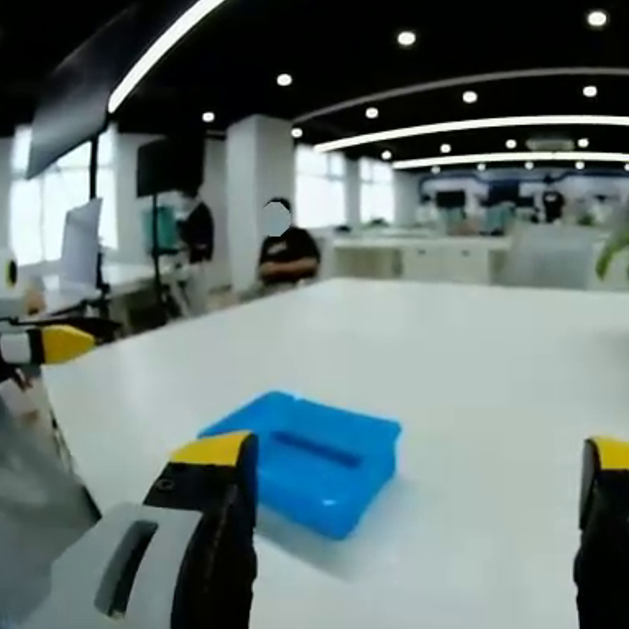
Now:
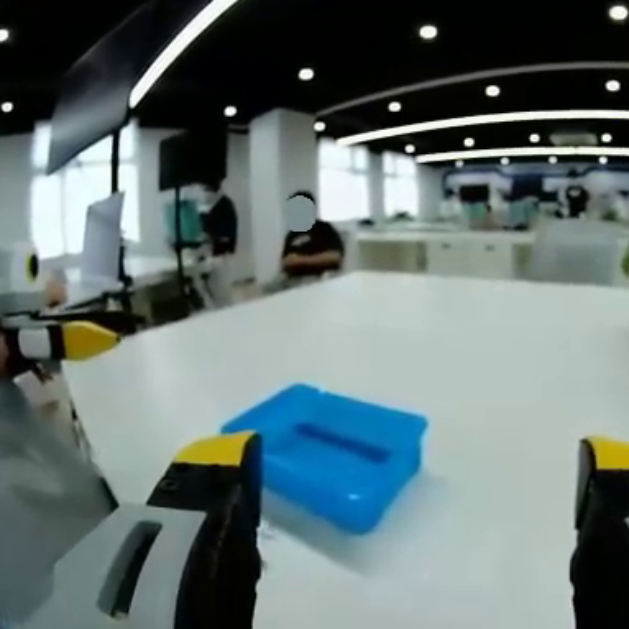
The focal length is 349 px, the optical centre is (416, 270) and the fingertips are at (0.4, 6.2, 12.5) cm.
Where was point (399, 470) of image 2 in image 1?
[373, 475]
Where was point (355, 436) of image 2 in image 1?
[328, 442]
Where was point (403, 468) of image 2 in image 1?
[377, 474]
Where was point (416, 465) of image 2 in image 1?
[390, 470]
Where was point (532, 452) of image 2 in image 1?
[509, 456]
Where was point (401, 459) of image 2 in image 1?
[375, 464]
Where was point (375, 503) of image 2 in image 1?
[350, 508]
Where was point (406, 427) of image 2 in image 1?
[379, 433]
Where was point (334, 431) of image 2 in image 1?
[308, 437]
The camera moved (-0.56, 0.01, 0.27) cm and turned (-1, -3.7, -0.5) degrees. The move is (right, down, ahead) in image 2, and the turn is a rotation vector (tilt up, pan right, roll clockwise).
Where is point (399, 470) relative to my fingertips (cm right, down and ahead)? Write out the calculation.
Match in image 1: (373, 475)
Lens distortion: too large to triangulate
Depth by eye ~ 25.0 cm
Right of the camera ~ -1.3 cm
Down from the camera ~ 16.2 cm
Offset = (right, down, depth) - fingertips = (-1.3, 16.2, 25.0) - (0.4, 6.2, 12.5) = (-1.7, 10.0, 12.5) cm
Between the fingers? no
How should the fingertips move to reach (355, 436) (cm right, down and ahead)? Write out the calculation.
Match in image 1: (328, 442)
Lens distortion: too large to triangulate
Depth by eye ~ 33.2 cm
Right of the camera ~ -6.4 cm
Down from the camera ~ 17.3 cm
Offset = (right, down, depth) - fingertips = (-6.4, 17.3, 33.2) - (0.4, 6.2, 12.5) = (-6.8, 11.1, 20.7) cm
Between the fingers? no
